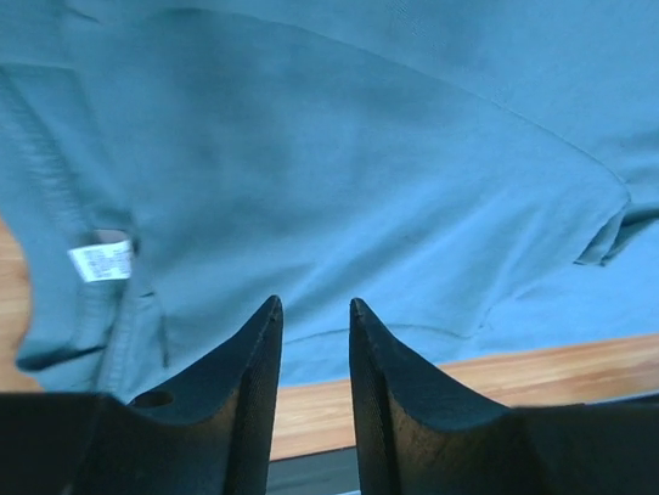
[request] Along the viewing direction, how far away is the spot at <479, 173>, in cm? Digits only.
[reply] 20.1
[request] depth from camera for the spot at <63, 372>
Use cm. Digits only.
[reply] 23.7
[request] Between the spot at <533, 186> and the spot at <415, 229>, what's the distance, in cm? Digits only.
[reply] 5.5
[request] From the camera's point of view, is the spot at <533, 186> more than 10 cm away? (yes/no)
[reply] Yes
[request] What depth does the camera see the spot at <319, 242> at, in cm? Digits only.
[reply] 20.9
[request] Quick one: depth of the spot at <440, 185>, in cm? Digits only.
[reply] 20.2
